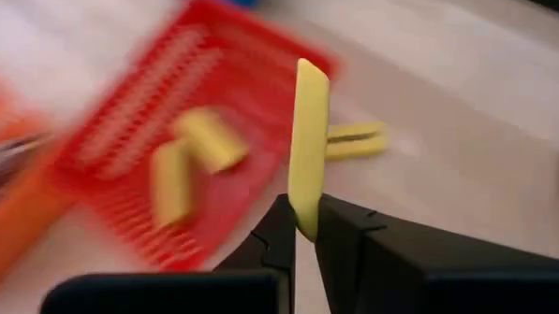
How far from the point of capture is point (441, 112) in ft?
0.695

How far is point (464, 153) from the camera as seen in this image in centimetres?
20.2

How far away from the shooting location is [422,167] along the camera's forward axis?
0.203m

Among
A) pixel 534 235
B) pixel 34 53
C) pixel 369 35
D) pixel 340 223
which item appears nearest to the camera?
pixel 340 223

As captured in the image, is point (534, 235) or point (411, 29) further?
point (411, 29)

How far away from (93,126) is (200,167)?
0.234ft

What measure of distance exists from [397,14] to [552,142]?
0.457 ft

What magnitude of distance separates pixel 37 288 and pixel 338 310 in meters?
0.231

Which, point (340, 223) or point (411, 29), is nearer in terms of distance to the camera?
point (340, 223)

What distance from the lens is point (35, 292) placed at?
0.208 metres

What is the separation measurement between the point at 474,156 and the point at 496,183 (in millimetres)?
21

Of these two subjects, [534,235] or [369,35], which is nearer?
[534,235]

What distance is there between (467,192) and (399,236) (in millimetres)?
166

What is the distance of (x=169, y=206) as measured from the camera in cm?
18.9

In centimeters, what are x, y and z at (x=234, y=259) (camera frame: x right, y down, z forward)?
(-0.9, 2.1, 6.2)

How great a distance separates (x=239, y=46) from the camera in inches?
8.50

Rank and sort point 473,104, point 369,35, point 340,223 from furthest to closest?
1. point 369,35
2. point 473,104
3. point 340,223

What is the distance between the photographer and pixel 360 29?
238mm

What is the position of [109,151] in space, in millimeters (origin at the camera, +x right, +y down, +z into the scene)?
(-111, -3, 197)

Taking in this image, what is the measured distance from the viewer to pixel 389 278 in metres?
0.050

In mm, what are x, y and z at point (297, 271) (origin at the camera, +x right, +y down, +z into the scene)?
(11, 73, 193)

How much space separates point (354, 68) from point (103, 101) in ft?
0.564

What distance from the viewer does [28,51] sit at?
267 mm
